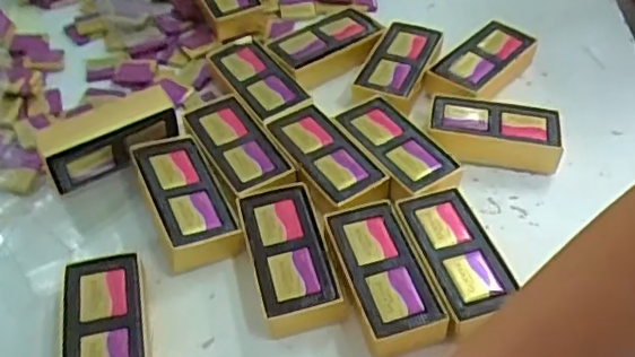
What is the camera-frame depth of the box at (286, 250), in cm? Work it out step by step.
Edges: (272, 188), (311, 328)
Real size across the view ~ 11.1 cm
Size in pixels = sqrt((311 - 272)**2 + (328 - 188)**2) = 145 px
Focal length ~ 660 px
Depth = focal length * real size / size in pixels = 660 * 11.1 / 145 = 50.5 cm
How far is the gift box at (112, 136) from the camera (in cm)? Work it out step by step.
Edges: (41, 156), (187, 90)
Real size across the view ~ 13.8 cm
Size in pixels = sqrt((187 - 41)**2 + (156 - 90)**2) = 160 px
Depth = focal length * real size / size in pixels = 660 * 13.8 / 160 = 56.9 cm
